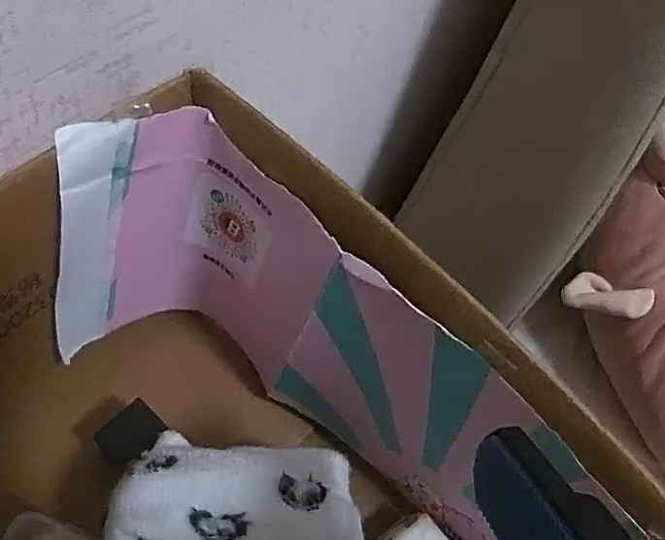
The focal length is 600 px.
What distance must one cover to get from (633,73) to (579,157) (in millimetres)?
53

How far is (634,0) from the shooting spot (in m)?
0.213

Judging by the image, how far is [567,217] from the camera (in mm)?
294

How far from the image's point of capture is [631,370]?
1.441ft

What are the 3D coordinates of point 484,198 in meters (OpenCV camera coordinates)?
(0.085, -0.039, 0.324)

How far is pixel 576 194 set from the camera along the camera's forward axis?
282mm

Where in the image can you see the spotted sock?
(236, 525)

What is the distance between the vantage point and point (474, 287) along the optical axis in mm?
363

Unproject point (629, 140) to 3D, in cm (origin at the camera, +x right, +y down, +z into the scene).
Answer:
(14.0, -5.9, 25.1)

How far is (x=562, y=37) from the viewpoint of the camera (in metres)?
0.243

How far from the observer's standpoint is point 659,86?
229 millimetres

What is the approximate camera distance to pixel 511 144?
29.4 cm
